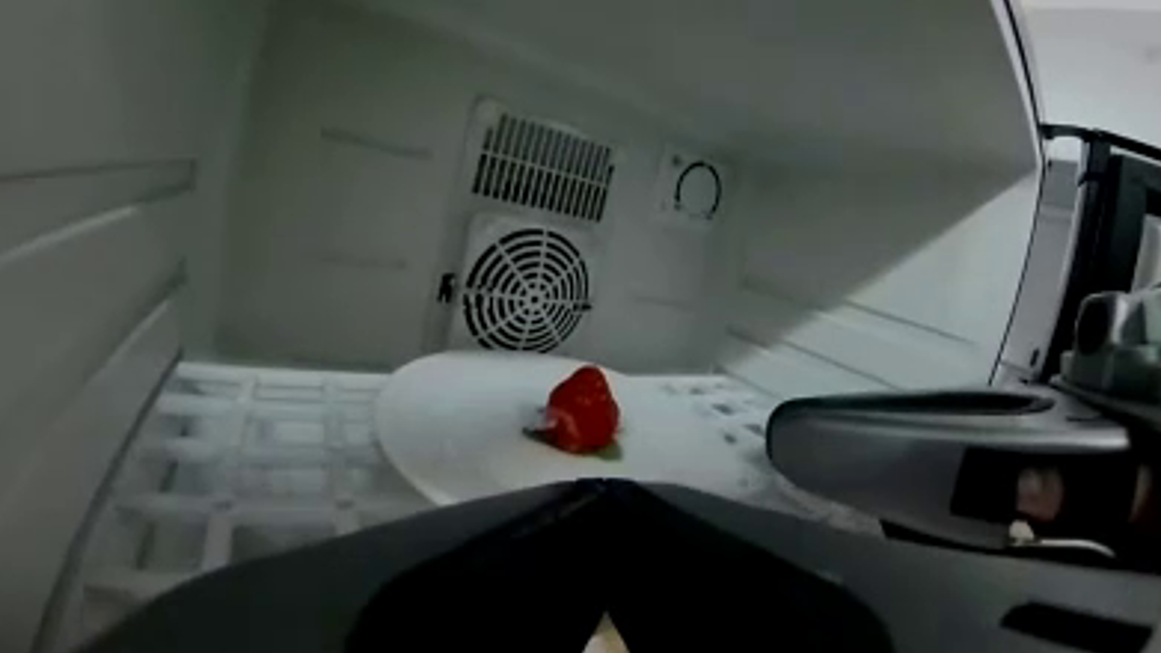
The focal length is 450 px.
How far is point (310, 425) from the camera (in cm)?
15.1
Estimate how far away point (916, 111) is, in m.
0.173
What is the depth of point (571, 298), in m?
0.273
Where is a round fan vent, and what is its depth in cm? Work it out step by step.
Location: (530, 292)
Edges: (464, 290), (589, 290)
Span in pixels = 589 - 464 = 125 px
Actual span ~ 7.6 cm
Distance from the camera = focal length * actual span / span in pixels = 450 * 7.6 / 125 = 27.4 cm
